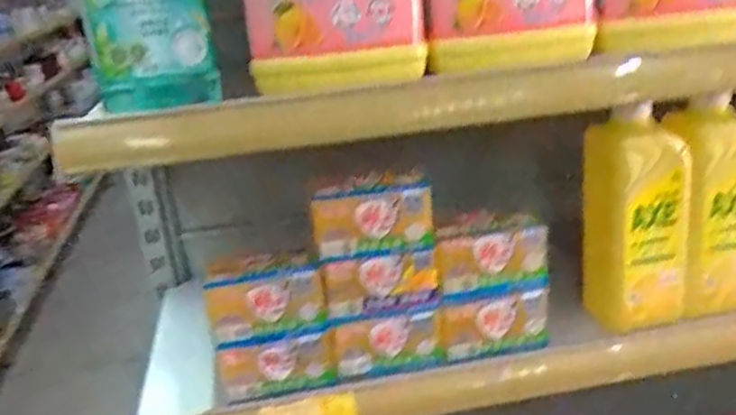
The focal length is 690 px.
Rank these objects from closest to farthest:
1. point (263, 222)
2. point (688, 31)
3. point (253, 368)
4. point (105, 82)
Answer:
point (105, 82), point (688, 31), point (253, 368), point (263, 222)

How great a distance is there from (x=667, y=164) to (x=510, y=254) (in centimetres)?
17.1

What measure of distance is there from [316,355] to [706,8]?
1.530 ft

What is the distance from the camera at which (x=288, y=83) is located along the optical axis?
1.824ft

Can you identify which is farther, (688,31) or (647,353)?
(647,353)

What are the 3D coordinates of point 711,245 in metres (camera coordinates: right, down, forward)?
(0.350, 0.039, 0.708)

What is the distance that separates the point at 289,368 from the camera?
668 millimetres

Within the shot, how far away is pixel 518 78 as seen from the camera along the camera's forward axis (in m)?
0.631

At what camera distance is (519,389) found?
67.7 cm

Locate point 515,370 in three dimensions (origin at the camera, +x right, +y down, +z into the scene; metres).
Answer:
(0.142, 0.157, 0.670)

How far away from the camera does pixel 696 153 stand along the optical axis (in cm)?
67.7

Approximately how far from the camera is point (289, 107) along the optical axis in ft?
1.798

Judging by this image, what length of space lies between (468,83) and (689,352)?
1.148 ft

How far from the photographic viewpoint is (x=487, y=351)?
0.700 m

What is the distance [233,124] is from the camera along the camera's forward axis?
1.854 ft

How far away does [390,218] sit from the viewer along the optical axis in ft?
2.085

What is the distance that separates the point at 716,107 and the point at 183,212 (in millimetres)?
636

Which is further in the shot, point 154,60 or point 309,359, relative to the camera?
point 309,359

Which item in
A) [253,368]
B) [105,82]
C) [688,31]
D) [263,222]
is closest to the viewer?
[105,82]

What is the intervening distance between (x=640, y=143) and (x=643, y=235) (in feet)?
0.306

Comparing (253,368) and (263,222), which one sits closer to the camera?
(253,368)

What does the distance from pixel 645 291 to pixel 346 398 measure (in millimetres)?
322

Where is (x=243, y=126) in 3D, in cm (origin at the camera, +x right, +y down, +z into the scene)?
(-10.1, -6.6, 56.5)
